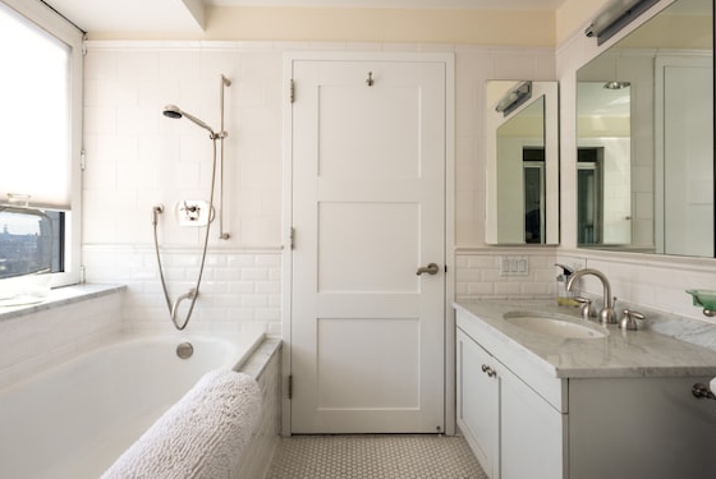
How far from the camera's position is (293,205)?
1.96 m

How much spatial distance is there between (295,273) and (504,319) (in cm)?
112

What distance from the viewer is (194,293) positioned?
1.91 metres

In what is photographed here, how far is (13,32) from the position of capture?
5.14 feet

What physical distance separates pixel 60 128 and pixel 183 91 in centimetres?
68

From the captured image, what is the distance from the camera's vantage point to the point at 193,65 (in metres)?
1.95

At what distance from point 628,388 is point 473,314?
0.69m

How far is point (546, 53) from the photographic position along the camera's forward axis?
79.5 inches

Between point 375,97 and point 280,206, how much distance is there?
848 mm

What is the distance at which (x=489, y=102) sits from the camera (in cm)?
200

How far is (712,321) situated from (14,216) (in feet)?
9.48

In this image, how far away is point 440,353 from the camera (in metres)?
2.00

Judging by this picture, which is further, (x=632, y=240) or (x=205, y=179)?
(x=205, y=179)

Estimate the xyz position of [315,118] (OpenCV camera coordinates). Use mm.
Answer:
(-252, -712, 1951)

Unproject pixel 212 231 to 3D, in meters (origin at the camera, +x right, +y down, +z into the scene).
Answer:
(-0.85, -0.05, 1.97)

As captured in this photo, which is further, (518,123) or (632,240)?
(518,123)

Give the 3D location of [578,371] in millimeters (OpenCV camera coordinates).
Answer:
(656, 391, 1029)

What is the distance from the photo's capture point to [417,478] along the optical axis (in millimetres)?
1666

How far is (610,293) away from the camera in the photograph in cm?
154

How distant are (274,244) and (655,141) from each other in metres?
1.85

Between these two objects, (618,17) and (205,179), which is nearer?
(618,17)
